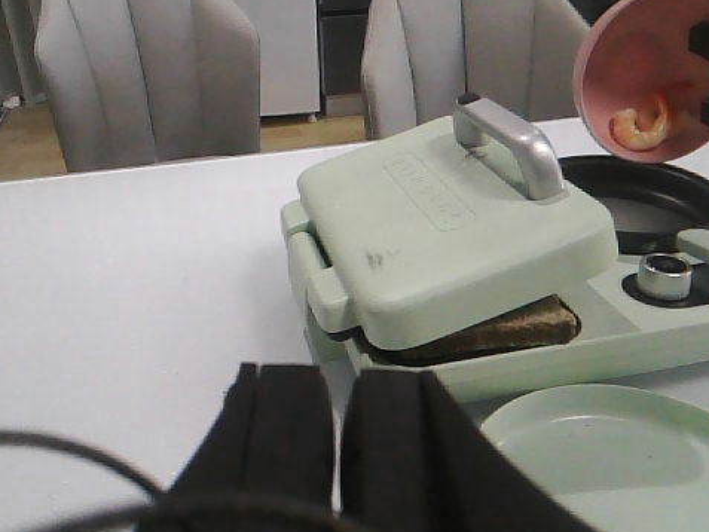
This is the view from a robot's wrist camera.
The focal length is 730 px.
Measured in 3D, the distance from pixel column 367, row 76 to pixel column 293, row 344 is 864 mm.
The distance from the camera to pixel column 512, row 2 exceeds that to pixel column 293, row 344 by 854 mm.
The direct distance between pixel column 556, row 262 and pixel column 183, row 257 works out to 390 mm.
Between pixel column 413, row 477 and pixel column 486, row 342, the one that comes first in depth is pixel column 413, row 477.
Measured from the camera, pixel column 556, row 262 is 428 mm away.
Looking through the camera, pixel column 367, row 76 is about 1327 mm away.
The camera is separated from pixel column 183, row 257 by 697 mm.
